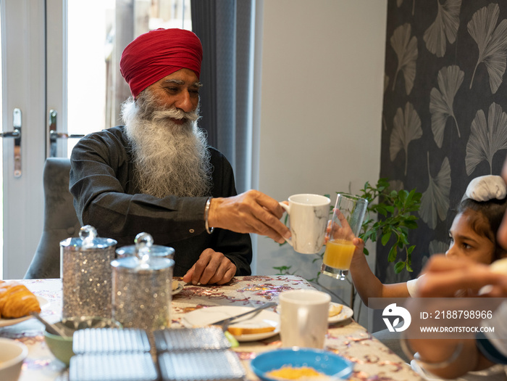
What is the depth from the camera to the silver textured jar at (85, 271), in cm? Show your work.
Edges: (88, 225), (88, 315)
Physical span parallel to the image plane ~ 18.7 cm
Span in pixels = 315 - 225 = 90 px
Focal length ~ 530 px
Depth = focal length * physical span / span in pixels = 530 * 18.7 / 90 = 110.1 cm
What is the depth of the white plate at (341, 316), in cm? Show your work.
Edges: (329, 324), (348, 306)
Physical span parallel to the image plane ~ 5.9 cm
Span in pixels = sqrt((348 - 329)**2 + (324 - 306)**2) = 26 px
Depth = focal length * physical span / span in pixels = 530 * 5.9 / 26 = 120.3 cm
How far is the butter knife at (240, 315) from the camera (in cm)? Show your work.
Edges: (214, 325), (276, 302)
Physical span parallel to the image plane ~ 14.6 cm
Span in pixels = sqrt((276 - 214)**2 + (325 - 302)**2) = 66 px
Depth = focal length * physical span / span in pixels = 530 * 14.6 / 66 = 117.2 cm
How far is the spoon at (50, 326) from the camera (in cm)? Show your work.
Edges: (31, 313), (65, 337)
Physical span parallel to the image plane ~ 7.8 cm
Span in pixels = sqrt((65 - 31)**2 + (337 - 313)**2) = 42 px
Depth = focal length * physical span / span in pixels = 530 * 7.8 / 42 = 98.4 cm
